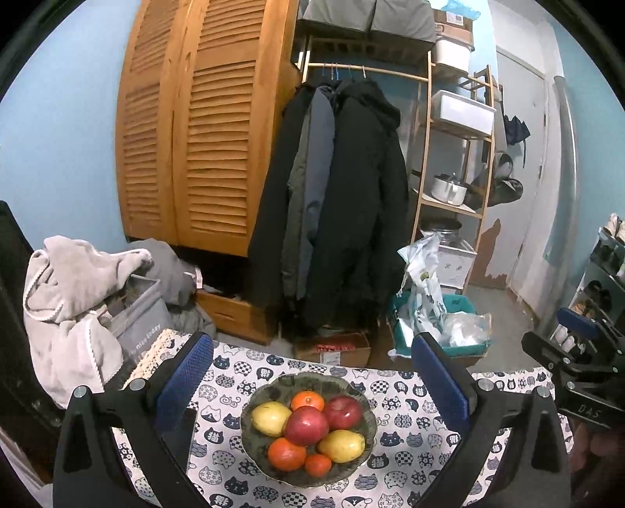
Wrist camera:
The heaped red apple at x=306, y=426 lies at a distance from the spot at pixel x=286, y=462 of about 8.0 centimeters.
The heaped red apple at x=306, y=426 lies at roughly 30.5 centimeters from the camera.
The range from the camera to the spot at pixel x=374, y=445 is 34.0 centimeters.
